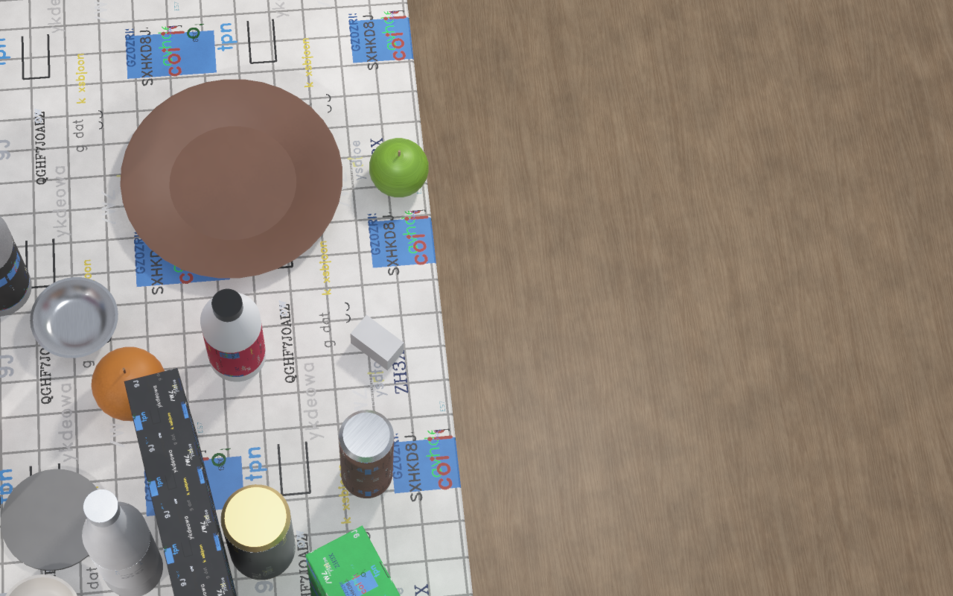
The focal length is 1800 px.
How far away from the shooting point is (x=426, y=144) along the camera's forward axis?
9.944ft

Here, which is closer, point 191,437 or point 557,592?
point 191,437

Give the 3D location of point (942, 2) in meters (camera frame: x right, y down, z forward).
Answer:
(0.824, -0.522, 3.190)

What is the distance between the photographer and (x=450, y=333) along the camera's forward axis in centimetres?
290.5

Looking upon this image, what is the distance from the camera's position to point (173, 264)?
6.261ft

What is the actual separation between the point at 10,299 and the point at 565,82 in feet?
4.68

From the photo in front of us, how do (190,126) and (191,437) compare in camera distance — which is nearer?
(191,437)

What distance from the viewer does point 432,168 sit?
9.889ft

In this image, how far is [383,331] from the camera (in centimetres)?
188.2

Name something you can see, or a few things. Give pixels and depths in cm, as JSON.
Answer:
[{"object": "coaster", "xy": [47, 519], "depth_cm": 181.3}, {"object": "can", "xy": [366, 454], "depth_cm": 172.1}]

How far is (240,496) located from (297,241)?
1.090 ft

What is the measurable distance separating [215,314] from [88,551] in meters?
0.26

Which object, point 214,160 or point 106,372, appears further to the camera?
point 214,160

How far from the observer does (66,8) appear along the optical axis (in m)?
2.04

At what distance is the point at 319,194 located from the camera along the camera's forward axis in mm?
1954

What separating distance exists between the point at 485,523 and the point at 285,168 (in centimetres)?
97.8

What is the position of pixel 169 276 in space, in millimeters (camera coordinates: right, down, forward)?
(-327, -23, 1923)

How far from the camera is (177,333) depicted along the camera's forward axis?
6.231ft
